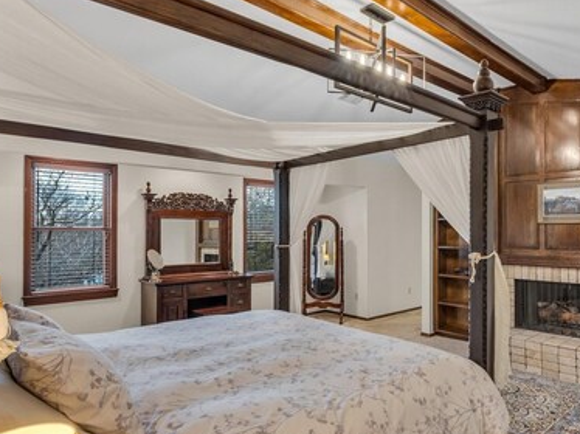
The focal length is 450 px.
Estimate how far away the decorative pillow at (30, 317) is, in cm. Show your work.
Endpoints: (8, 315), (61, 326)
Actual size ~ 23.8 cm
Size in the image = sqrt((61 - 8)**2 + (326 - 315)**2) = 54 px
Distance = focal length * actual size / size in the image = 450 * 23.8 / 54 = 198.3 cm
